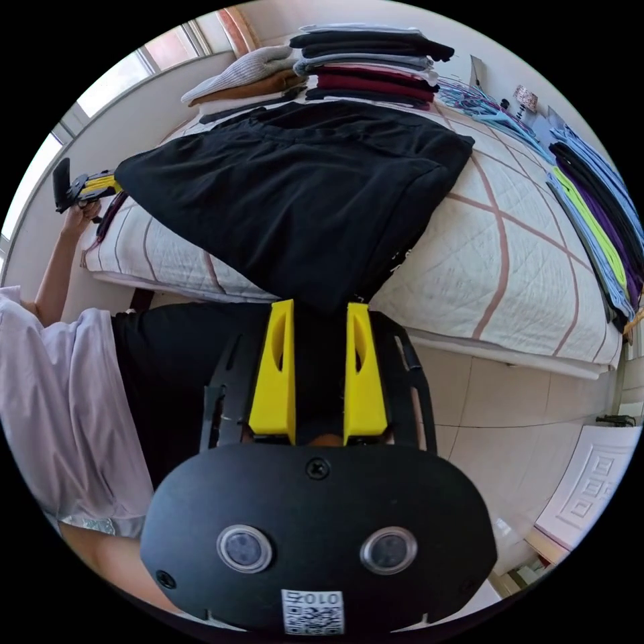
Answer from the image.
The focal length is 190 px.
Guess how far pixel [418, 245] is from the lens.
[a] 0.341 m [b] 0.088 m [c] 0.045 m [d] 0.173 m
d

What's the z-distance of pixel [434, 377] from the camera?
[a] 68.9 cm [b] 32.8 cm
a

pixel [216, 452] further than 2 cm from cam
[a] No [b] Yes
b

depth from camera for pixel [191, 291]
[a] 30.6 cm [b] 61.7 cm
a

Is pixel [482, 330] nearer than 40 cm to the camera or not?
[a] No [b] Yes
b

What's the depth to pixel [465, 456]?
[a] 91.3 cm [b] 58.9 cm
b

